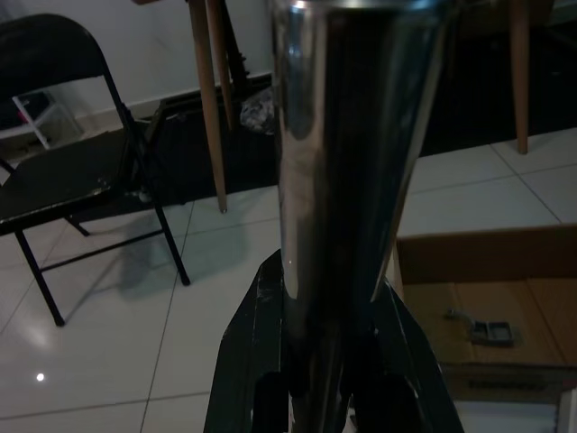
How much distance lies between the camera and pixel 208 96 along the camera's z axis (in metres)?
1.085

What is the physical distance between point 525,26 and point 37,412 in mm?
1618

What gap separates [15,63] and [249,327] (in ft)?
4.069

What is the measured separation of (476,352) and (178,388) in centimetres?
67.7

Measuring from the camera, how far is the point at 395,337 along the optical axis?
0.068m

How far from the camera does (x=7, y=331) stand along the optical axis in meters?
1.097

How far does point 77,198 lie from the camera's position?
859 mm

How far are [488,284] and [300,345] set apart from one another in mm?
939

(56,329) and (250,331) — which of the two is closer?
(250,331)

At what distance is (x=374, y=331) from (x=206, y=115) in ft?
3.726

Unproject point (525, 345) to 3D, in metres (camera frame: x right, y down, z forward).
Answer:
(0.485, 0.267, 0.755)

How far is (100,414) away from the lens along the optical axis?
849 millimetres

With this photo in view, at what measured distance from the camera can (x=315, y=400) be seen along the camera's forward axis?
7.8cm

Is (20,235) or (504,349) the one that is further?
(20,235)

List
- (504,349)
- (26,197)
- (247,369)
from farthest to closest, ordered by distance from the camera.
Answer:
(26,197), (504,349), (247,369)

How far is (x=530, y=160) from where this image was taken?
3.865 ft

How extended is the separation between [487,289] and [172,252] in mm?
834

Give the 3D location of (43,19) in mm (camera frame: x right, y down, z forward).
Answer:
(-643, -512, 927)

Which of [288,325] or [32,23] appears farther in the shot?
[32,23]

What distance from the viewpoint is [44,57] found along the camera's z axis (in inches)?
37.76

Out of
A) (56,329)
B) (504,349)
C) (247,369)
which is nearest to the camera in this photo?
(247,369)

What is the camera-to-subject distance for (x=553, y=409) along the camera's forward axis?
26.80 inches

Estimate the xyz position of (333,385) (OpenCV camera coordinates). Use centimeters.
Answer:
(0.8, 3.4, 7.4)
